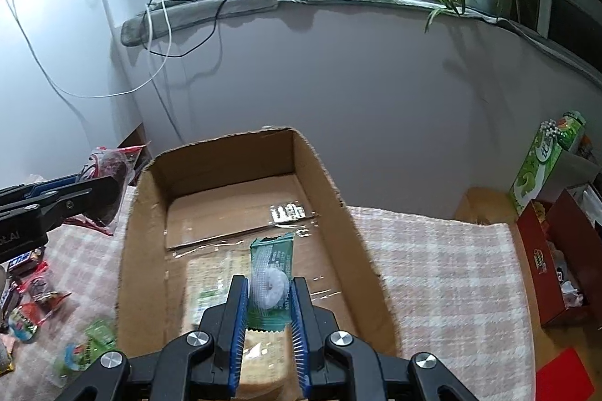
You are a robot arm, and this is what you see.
Measured along its longest side, the green mint packet located at 274,251 is about 41 millimetres.
Measured in 3D, the distance from the green mint packet located at 274,251 to the cardboard box located at 226,192 is 207 millimetres.
To grasp the green mint packet located at 274,251, the gripper must open about 17 millimetres.
The z-distance from the camera to the green mint packet located at 274,251 is 122 millimetres.
